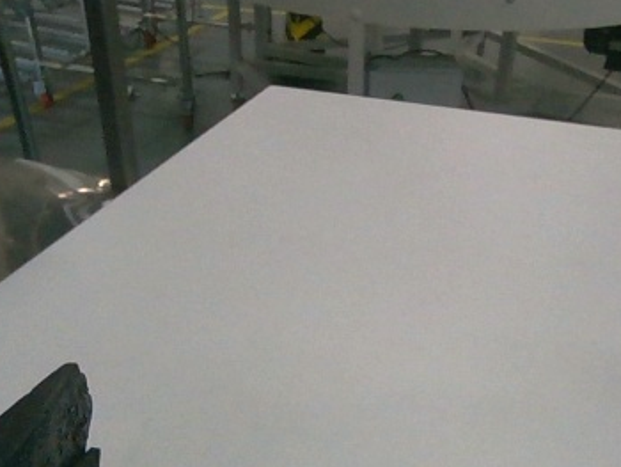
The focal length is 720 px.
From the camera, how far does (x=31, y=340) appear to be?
1.733 feet

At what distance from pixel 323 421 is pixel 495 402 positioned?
0.114 m

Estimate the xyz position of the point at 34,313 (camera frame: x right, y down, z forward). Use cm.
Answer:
(-21.2, 6.1, 55.7)

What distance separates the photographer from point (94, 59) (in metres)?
1.213

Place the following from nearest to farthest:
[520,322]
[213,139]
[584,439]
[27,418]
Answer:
[27,418] → [584,439] → [520,322] → [213,139]

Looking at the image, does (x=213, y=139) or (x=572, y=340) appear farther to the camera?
(x=213, y=139)

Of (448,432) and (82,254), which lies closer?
(448,432)

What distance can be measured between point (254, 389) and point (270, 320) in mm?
79

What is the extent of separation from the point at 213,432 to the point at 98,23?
908mm

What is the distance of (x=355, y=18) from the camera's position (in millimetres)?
1855

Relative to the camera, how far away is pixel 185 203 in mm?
712

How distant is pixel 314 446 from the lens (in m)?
0.436

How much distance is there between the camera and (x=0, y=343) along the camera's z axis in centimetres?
52.4

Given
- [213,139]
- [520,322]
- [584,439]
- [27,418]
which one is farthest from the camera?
[213,139]

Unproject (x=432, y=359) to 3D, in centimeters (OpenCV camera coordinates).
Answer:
(8.6, 8.9, 50.7)

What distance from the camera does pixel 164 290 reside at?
0.585 metres

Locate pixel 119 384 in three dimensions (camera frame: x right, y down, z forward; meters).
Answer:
(-0.129, 0.102, 0.487)

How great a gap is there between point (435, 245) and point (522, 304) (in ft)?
0.345

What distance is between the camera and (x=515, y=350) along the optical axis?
0.513 meters

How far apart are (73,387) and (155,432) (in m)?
0.372

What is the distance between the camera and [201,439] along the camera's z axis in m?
0.442

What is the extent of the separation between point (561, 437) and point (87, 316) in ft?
1.148

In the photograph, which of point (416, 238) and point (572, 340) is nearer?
point (572, 340)
